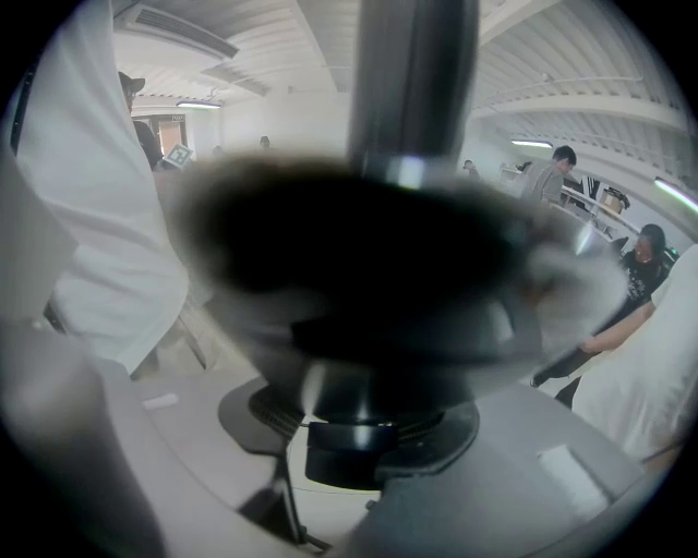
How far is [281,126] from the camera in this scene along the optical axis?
294.9 centimetres

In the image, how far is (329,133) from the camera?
3.014m

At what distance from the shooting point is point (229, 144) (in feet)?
10.394

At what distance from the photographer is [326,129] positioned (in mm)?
2976

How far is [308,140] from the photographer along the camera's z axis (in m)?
3.104

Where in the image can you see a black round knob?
(364, 448)

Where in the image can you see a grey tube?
(413, 77)

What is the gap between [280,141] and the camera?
3.110 metres
